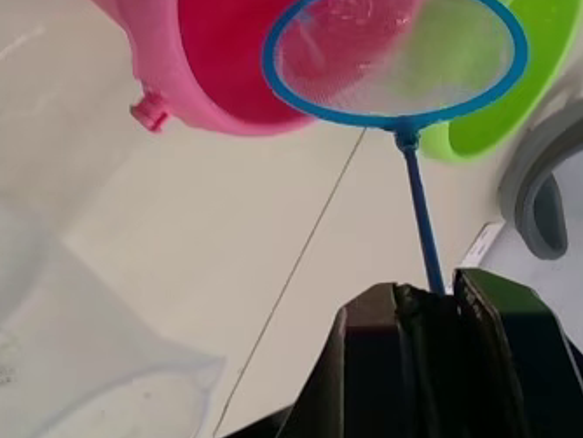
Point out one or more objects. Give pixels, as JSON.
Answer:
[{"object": "net", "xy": [393, 49]}]

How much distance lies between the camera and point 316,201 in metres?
0.424

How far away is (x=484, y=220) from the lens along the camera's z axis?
609 mm

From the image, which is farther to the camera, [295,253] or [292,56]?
[295,253]

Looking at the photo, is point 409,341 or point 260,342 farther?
point 260,342

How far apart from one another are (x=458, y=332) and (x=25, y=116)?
0.211 m

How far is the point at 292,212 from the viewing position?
16.29 inches

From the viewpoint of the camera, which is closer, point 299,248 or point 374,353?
point 374,353

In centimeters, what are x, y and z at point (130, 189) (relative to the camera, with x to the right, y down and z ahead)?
(-6.7, -1.2, 29.9)

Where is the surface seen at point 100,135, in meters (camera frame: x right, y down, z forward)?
(-0.072, -0.031, 0.273)

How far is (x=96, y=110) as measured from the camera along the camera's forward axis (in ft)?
0.873

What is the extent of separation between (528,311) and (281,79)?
122 millimetres

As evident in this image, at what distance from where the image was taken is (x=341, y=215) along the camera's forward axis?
0.456 meters

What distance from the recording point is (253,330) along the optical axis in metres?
0.469

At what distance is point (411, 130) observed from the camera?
17.7cm

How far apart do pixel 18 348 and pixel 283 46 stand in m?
0.155

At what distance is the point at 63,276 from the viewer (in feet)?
0.950

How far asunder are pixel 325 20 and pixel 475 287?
12.9cm
